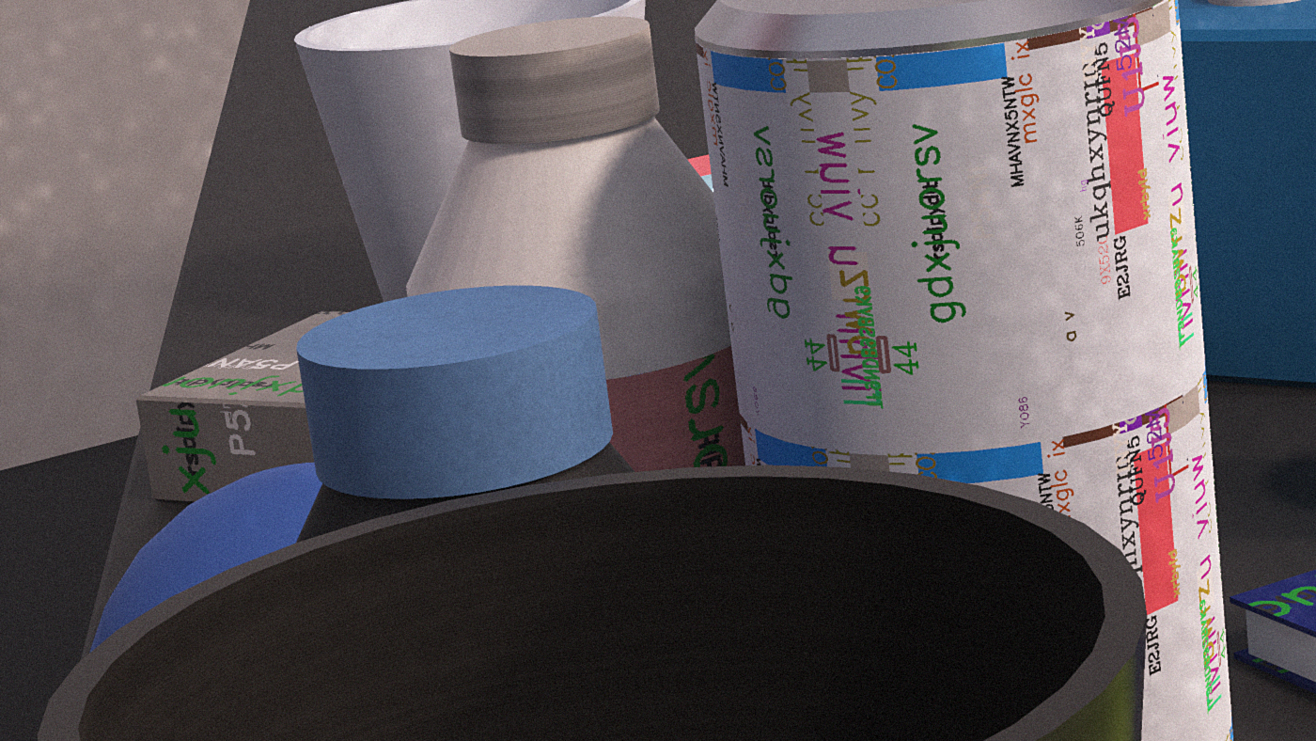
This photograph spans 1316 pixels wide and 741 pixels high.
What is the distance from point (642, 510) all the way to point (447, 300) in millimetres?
52

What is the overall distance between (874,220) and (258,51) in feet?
2.94

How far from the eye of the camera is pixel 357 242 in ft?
2.84

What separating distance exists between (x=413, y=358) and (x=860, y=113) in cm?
11.4

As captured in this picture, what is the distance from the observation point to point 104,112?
297.3 cm

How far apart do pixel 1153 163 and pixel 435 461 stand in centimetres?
14.5

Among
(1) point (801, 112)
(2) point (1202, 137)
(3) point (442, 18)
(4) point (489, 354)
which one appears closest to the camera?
(4) point (489, 354)

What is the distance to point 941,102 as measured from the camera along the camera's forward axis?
14.97 inches

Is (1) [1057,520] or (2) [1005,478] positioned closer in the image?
(1) [1057,520]

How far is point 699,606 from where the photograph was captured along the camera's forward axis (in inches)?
10.36

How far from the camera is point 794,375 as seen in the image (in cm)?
40.2

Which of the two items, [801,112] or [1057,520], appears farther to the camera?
[801,112]

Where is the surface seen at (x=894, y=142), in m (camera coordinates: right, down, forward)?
(0.030, -0.029, 0.383)

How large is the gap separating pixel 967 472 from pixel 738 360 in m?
0.04

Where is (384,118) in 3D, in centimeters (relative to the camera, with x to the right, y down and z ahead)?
(-6.6, -6.1, 72.2)

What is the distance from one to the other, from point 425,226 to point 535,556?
47.4 centimetres

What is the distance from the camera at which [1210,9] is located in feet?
2.06

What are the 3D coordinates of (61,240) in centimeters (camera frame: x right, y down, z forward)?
(-59.4, -13.0, 297.4)

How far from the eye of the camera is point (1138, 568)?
0.40 m

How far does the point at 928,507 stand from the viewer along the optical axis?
9.85 inches

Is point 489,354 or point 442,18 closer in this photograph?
point 489,354

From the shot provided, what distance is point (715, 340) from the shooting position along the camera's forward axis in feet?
1.44

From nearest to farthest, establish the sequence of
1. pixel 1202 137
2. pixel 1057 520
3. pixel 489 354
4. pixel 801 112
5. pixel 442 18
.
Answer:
pixel 1057 520 → pixel 489 354 → pixel 801 112 → pixel 1202 137 → pixel 442 18
